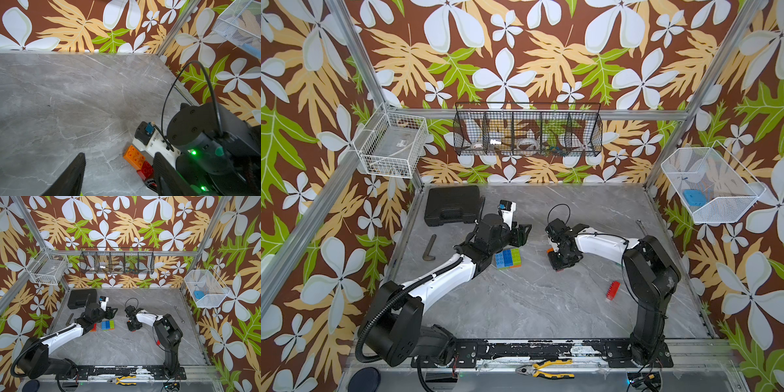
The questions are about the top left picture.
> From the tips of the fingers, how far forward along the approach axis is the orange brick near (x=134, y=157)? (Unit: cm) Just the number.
11.7
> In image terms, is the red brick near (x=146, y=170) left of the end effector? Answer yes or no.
No.
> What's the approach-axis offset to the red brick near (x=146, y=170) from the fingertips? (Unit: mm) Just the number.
100
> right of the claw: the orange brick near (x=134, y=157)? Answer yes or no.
Yes.
